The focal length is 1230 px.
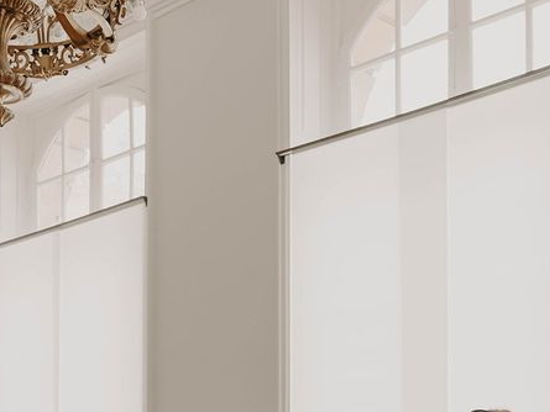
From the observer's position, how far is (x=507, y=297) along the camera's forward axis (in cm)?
678

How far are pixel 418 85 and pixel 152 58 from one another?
253cm

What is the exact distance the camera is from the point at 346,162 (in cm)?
791

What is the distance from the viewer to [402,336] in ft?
24.0

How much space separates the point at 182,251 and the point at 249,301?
89 centimetres

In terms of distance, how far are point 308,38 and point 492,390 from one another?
9.79 ft

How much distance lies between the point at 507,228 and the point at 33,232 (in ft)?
18.1

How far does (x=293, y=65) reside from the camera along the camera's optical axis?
27.7 ft

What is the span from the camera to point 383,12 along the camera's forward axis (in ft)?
27.4

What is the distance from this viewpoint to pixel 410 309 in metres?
7.27

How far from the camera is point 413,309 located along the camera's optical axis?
23.8 ft

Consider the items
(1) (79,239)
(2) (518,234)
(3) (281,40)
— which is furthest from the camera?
(1) (79,239)

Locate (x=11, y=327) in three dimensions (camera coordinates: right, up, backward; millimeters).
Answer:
(-2381, -1101, -11150)

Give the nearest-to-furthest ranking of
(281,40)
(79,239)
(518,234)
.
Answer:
(518,234), (281,40), (79,239)

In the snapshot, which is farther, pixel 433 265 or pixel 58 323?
pixel 58 323

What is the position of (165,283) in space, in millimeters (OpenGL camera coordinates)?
(-825, -579, -9239)

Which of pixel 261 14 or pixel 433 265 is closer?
pixel 433 265

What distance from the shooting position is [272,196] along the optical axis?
834 centimetres

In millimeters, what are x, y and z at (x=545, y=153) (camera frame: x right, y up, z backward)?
(1483, 288, -6731)

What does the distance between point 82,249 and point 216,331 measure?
6.82ft

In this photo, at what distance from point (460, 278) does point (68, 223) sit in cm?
441

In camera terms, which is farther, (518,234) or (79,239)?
(79,239)

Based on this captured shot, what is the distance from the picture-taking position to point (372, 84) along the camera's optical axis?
8377mm
